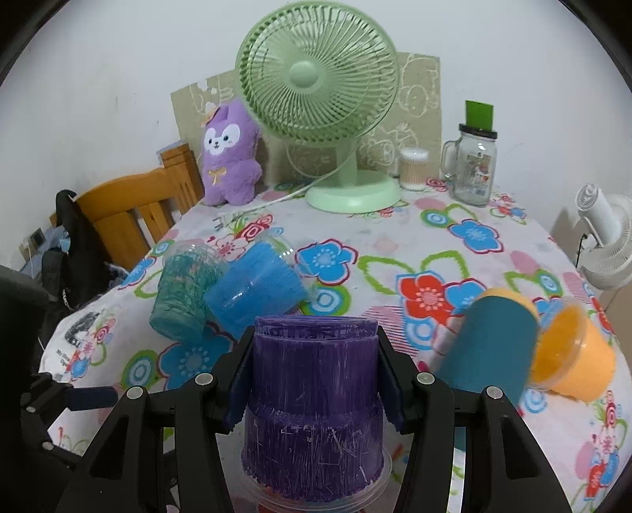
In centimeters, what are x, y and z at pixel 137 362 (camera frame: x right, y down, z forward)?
(-18.4, 9.7, 19.1)

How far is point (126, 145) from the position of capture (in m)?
0.47

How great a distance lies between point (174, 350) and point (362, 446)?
205 millimetres

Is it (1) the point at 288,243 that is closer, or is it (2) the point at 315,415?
(2) the point at 315,415

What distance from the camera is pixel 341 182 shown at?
0.40 metres

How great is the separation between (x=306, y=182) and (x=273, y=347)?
47.2 centimetres

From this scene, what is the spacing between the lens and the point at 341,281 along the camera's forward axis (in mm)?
252

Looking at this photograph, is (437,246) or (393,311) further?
(437,246)

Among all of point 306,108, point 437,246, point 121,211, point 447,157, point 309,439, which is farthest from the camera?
point 121,211

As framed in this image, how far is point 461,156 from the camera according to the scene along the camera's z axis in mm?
324

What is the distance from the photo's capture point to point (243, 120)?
0.39 m

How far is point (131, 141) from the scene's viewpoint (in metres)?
0.47

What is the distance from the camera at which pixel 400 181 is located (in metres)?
0.44

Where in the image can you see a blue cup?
(257,296)

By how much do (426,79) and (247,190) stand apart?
43.6 cm

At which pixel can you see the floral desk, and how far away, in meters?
(395, 252), 0.279 meters

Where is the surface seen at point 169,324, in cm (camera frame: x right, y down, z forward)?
(-12.5, 4.8, 18.1)

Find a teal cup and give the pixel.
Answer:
[183,299]

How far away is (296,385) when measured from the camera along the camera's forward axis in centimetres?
7.6

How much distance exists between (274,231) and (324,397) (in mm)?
301
